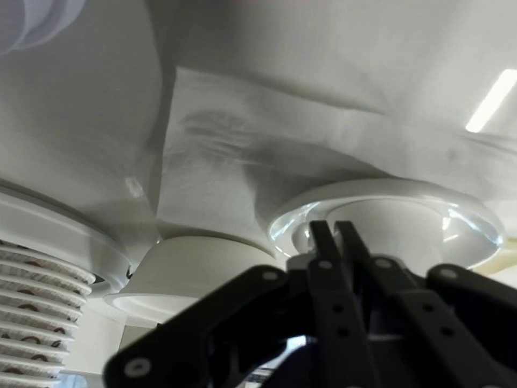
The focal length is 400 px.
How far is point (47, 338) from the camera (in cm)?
26.3
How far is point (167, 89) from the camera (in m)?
0.147
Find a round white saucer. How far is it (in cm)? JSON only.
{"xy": [417, 220], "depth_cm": 18.7}
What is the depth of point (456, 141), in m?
0.153
